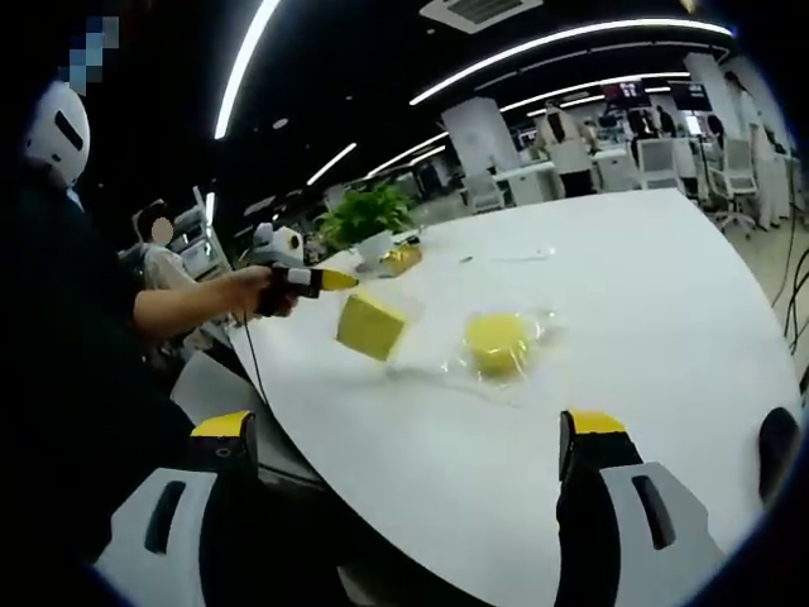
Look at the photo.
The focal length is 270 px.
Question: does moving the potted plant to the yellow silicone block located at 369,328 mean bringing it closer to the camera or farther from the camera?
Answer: closer

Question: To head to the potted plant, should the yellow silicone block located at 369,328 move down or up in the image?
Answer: up

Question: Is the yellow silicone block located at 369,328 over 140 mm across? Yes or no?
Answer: no

